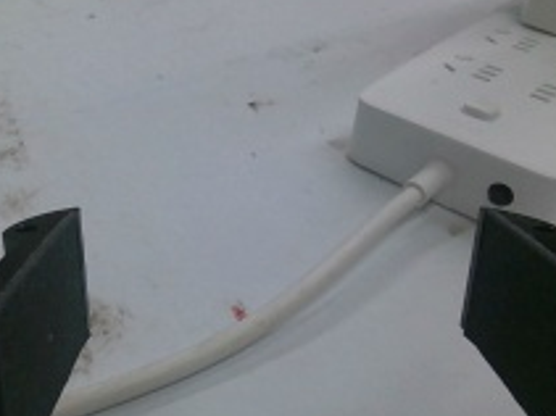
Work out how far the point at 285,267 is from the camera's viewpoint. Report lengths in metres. Maybe 0.203 m.
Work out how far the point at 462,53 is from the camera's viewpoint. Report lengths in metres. Maybe 0.274 m.
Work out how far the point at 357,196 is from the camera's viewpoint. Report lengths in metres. Maybe 0.236 m.
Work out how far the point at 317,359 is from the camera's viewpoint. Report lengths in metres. Maybe 0.173 m.
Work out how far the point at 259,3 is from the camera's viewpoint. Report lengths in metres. Maybe 0.394 m.
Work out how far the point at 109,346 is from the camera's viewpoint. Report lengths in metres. Maybe 0.171 m.
